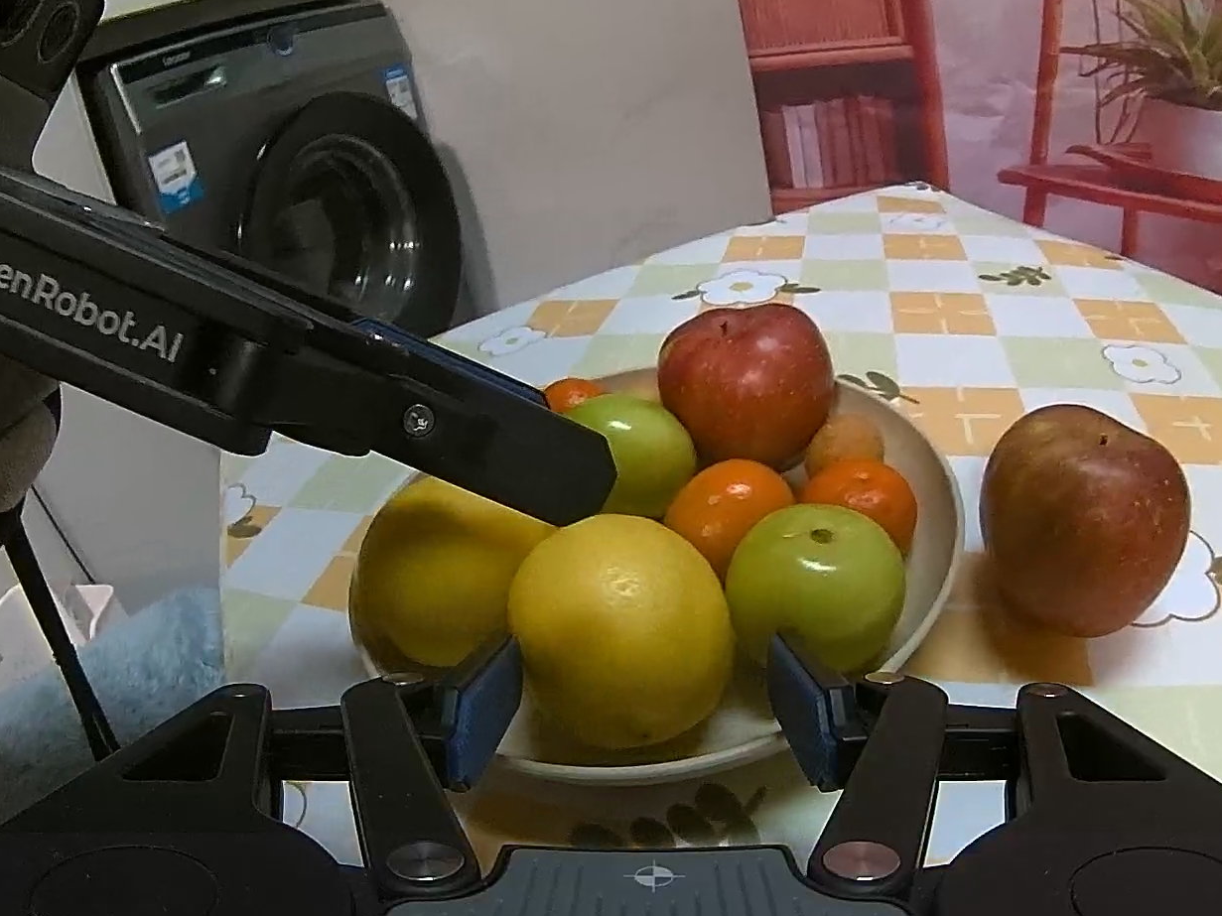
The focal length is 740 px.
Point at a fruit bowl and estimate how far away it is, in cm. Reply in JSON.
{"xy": [918, 463], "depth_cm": 23.0}
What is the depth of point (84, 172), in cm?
65.5
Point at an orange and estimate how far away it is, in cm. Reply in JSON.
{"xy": [864, 486], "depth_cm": 21.1}
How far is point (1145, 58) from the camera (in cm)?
57.2
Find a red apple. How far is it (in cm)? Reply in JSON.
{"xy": [747, 379], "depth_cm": 23.5}
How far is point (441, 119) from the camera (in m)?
1.17
